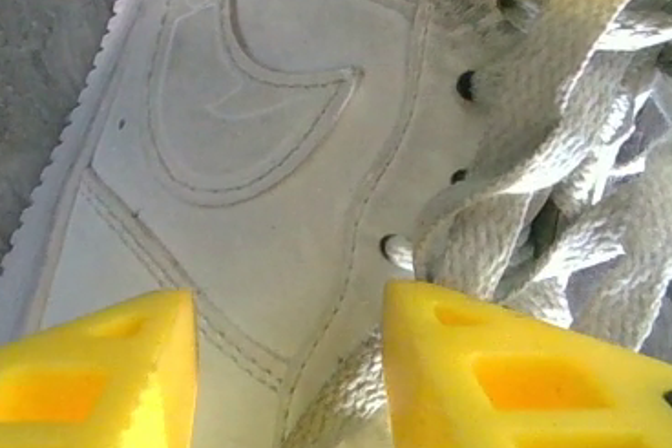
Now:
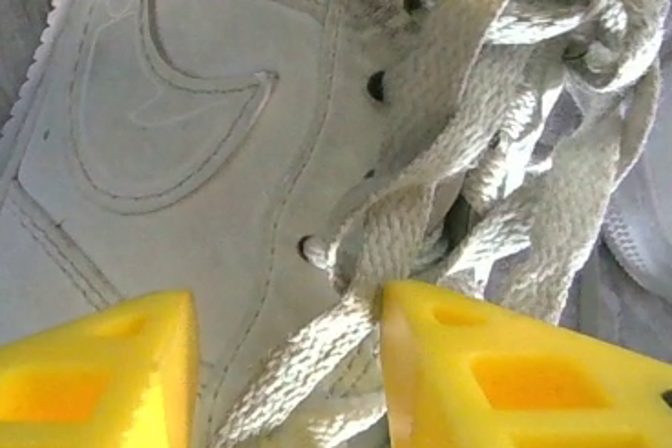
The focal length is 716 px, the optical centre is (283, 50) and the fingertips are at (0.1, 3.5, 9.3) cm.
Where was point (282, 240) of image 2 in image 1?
[363, 238]
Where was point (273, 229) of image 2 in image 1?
[354, 227]
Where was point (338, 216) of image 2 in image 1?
[429, 217]
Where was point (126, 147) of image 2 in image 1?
[205, 139]
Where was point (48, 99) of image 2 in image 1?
[122, 88]
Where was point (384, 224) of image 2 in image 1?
[473, 230]
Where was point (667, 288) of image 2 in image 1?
out of view
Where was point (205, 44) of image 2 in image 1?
[287, 38]
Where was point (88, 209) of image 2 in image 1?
[165, 199]
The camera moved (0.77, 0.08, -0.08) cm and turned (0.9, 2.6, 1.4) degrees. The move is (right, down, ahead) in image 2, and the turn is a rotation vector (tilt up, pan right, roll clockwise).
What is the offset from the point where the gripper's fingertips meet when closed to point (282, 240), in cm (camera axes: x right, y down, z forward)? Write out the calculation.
Match in image 1: (363, 238)
Lens distortion: small
With the camera's turn undone = (363, 238) rotated by (-0.9, -2.6, -1.4) degrees = (335, 248)
Shift in x = 335 - 282 = 53 px
Pixels from centre = 335 - 283 = 52 px
Depth = (focal length * move right - pixels from centre * move ahead) / shift = (716 * 0.77 - 52 * (-0.08)) / 53 = (551.32 - (-4.16)) / 53 = 555.48 / 53 = 10.5 cm
Right of the camera = (x - centre x) * depth / focal length = (282 - 283) * 10.5 / 716 = 0.0 cm
Down from the camera = (y - centre y) * depth / focal length = (240 - 50) * 10.5 / 716 = 2.8 cm
From the fingertips = (right, down, depth) - fingertips = (0.0, 2.8, 10.5) - (0.1, 3.5, 9.3) = (-0.1, -0.7, 1.2) cm
Between the fingers? maybe
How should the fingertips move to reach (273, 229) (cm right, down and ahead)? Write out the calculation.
Match in image 1: (354, 227)
Lens distortion: small
With the camera's turn undone = (354, 227) rotated by (-0.9, -2.6, -1.4) degrees = (326, 237)
Shift in x = 326 - 273 = 53 px
Pixels from centre = 326 - 283 = 43 px
Depth = (focal length * move right - pixels from centre * move ahead) / shift = (716 * 0.77 - 43 * (-0.08)) / 53 = (551.32 - (-3.44)) / 53 = 554.76 / 53 = 10.5 cm
Right of the camera = (x - centre x) * depth / focal length = (273 - 283) * 10.5 / 716 = -0.1 cm
Down from the camera = (y - centre y) * depth / focal length = (229 - 50) * 10.5 / 716 = 2.6 cm
From the fingertips = (right, down, depth) - fingertips = (-0.1, 2.6, 10.5) - (0.1, 3.5, 9.3) = (-0.2, -0.9, 1.2) cm
Between the fingers? maybe
